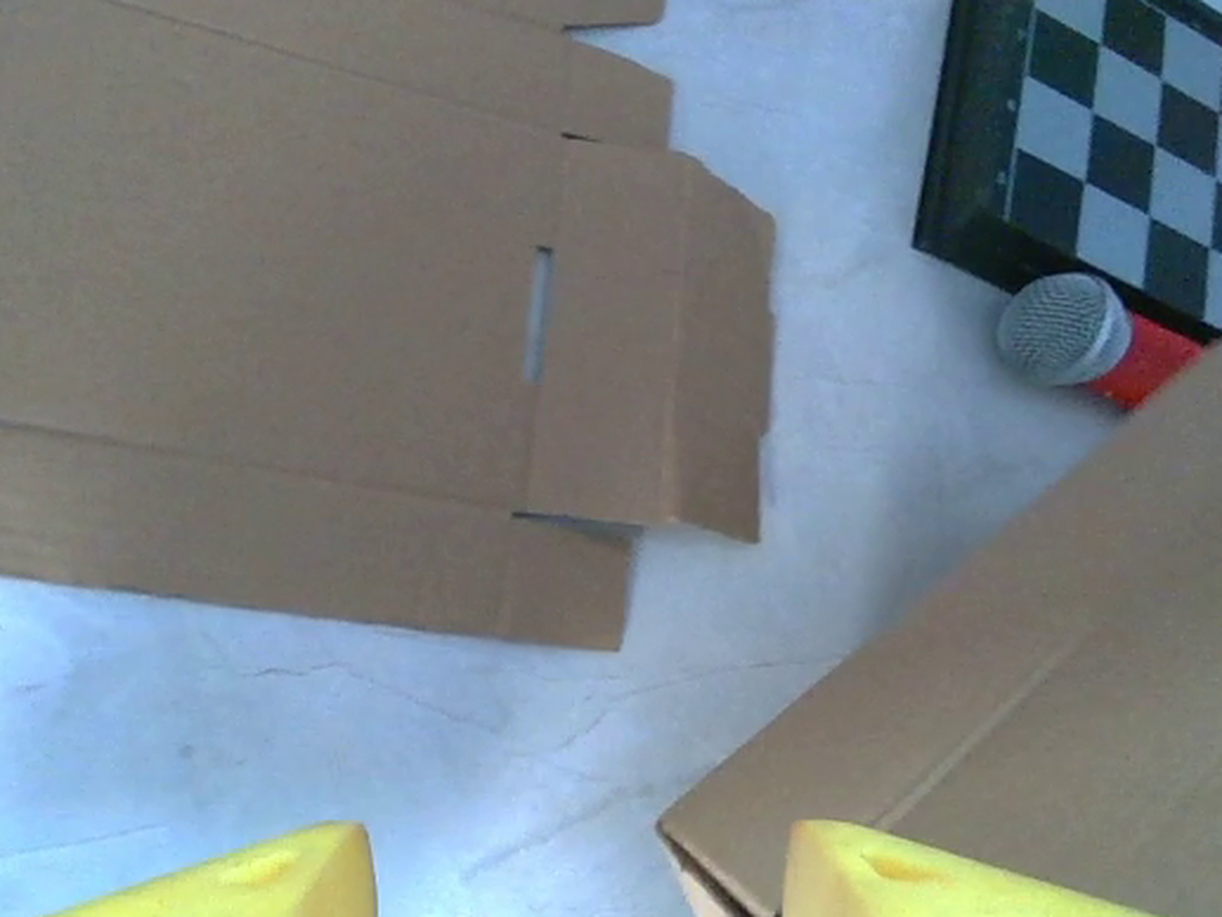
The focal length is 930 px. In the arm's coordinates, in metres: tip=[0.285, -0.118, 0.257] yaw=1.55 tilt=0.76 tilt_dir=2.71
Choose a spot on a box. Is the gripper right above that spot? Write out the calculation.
Box: at (280, 280)
Spot straight below the gripper: (321, 779)
Gap right in the image ≈ -0.025 m
Gap up in the image ≈ 0.174 m
Image right, in the arm's axes = (cos(yaw), sin(yaw)) = (cos(1.55), sin(1.55)) = (0.021, 1.000)
Image up, in the arm's axes = (-sin(yaw), cos(yaw)) = (-1.000, 0.021)
Move = gap right * image right + gap up * image up = -0.025 * (0.021, 1.000) + 0.174 * (-1.000, 0.021) = (-0.175, -0.021) m
Target = tip + move = (0.285, -0.118) + (-0.175, -0.021) = (0.110, -0.139) m
Distance to move = sqrt((-0.175)^2 + (-0.021)^2) = 0.176 m
Lined up (within 0.02 m)? 0.176 >= 0.02, so no
